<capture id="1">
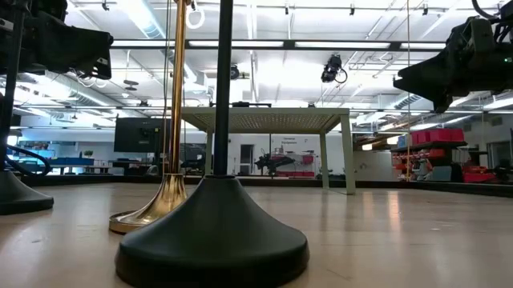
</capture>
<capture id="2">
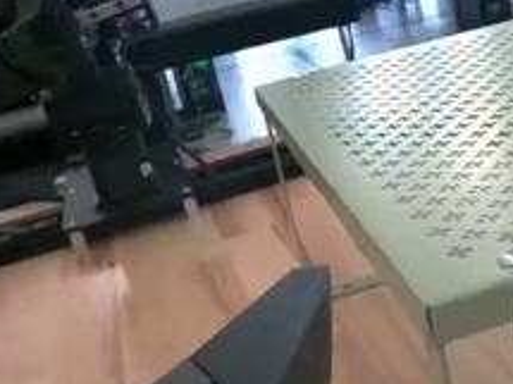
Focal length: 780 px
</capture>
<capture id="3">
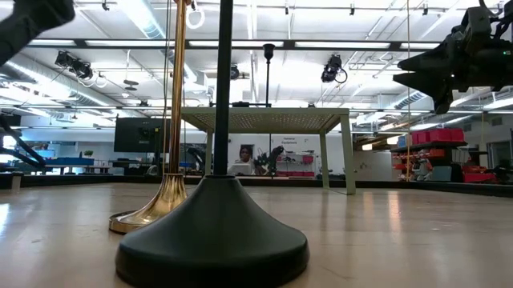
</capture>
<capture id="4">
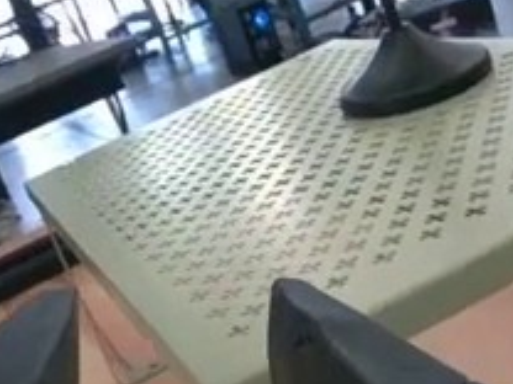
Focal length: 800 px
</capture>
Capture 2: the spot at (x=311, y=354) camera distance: 78mm
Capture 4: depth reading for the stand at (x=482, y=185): 274mm
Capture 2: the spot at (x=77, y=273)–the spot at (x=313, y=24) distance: 552mm
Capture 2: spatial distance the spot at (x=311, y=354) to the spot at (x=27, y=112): 1038mm
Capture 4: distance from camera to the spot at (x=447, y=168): 295mm
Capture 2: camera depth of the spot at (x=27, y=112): 1064mm
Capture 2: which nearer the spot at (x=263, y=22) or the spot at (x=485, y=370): the spot at (x=485, y=370)
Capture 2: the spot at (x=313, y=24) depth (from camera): 1084mm
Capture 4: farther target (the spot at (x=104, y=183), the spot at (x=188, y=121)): the spot at (x=188, y=121)
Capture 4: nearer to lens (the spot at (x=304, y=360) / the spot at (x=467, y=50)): the spot at (x=304, y=360)
